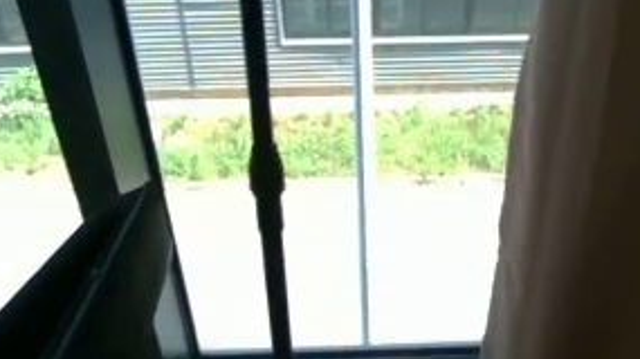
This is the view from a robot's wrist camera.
- Looking at this photo, what's the depth of the spot at pixel (x=618, y=167)?
- About 3.2 ft.
- what is distance of the spot at pixel (x=448, y=221) to the camera
- About 4.5 ft.
- What's farther from the viewpoint: the spot at pixel (x=297, y=263) or the spot at pixel (x=546, y=270)?
- The spot at pixel (x=297, y=263).
- please estimate depth for the spot at pixel (x=418, y=162)
- About 4.3 ft.
